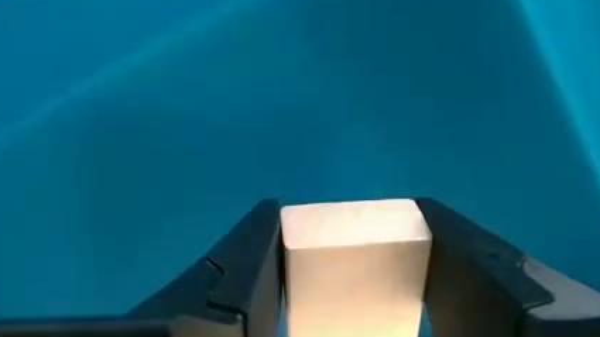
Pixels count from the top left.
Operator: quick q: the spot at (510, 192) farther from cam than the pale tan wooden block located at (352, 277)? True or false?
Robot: true
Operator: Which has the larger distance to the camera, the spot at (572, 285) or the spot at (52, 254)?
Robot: the spot at (52, 254)
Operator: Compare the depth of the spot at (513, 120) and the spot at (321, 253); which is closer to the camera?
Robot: the spot at (321, 253)
